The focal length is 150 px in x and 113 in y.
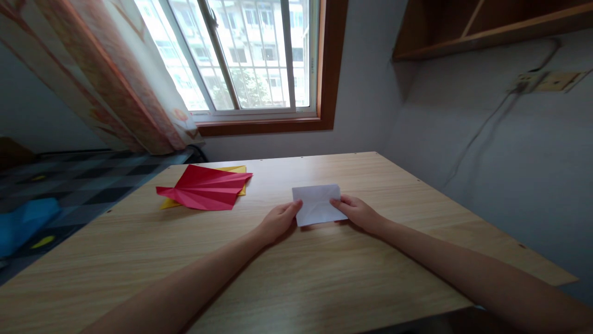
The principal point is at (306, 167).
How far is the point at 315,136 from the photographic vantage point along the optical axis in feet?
3.861

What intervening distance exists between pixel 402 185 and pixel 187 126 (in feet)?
3.879

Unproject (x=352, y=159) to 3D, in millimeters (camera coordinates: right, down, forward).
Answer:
(193, -44, 624)

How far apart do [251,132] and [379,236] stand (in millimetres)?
1100

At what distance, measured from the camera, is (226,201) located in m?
0.400

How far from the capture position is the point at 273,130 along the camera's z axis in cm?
110.5

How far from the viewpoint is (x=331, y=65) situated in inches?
33.51

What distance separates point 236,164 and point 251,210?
1.066 ft

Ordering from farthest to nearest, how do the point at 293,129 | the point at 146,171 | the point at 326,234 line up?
the point at 293,129
the point at 146,171
the point at 326,234

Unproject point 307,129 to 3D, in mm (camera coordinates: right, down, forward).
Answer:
(7, -391, 1136)

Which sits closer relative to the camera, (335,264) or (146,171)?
(335,264)

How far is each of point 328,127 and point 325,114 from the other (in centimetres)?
12.7

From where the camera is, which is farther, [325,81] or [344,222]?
[325,81]

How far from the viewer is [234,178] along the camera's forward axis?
49.1 centimetres

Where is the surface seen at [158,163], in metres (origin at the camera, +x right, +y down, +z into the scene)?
(-0.821, -0.032, 0.814)

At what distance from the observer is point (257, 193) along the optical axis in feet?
1.457

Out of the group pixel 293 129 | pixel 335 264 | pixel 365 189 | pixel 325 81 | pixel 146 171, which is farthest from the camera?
pixel 293 129

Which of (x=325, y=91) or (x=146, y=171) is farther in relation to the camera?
(x=325, y=91)

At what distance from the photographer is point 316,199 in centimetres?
32.6

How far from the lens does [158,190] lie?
371 millimetres

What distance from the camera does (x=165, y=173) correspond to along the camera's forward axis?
21.48 inches

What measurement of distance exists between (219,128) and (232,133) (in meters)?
0.087

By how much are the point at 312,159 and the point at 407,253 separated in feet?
1.523
